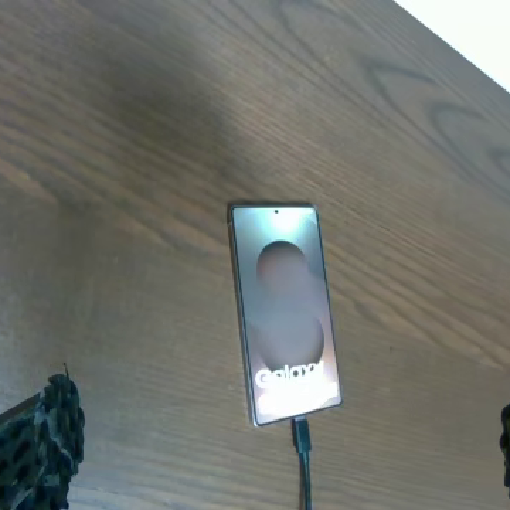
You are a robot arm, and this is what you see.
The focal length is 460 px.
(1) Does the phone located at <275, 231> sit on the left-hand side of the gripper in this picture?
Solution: yes
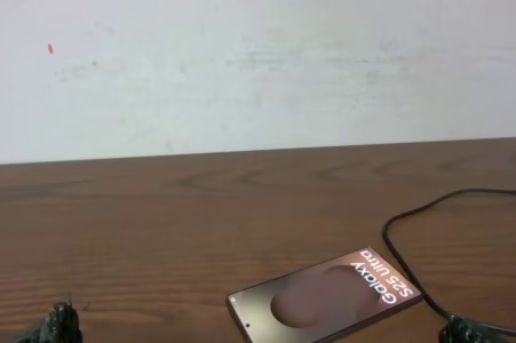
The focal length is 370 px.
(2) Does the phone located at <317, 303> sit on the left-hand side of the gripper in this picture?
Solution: no
